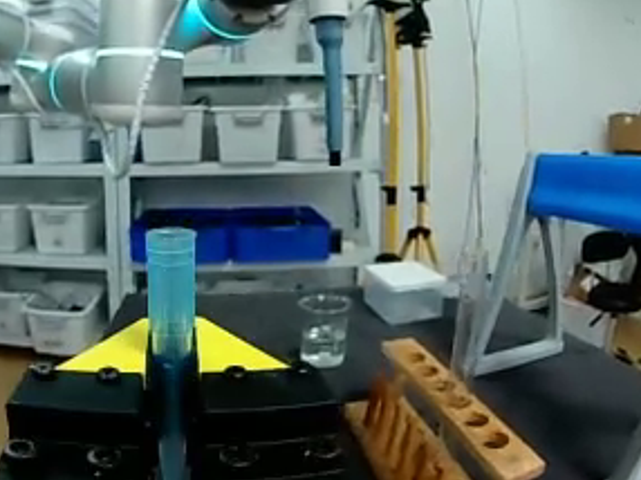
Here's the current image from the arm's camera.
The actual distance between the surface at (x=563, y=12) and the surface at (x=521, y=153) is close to 1.12 m.
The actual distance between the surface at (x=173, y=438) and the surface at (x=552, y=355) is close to 0.62 m.
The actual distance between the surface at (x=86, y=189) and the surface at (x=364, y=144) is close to 1.49 m.
